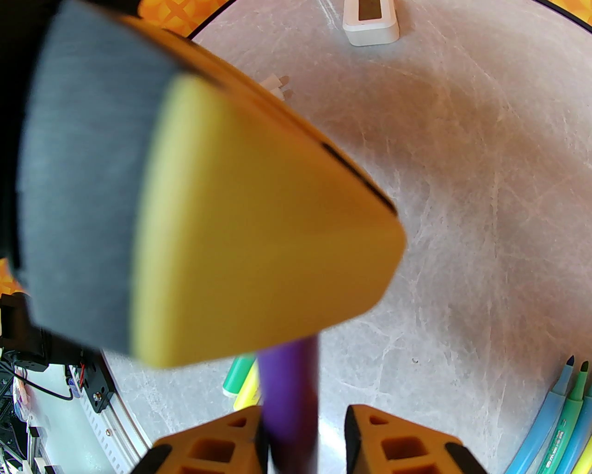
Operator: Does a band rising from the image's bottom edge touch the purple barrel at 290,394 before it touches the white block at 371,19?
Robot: Yes.
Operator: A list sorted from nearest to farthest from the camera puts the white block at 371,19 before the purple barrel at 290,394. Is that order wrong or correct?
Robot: Wrong.
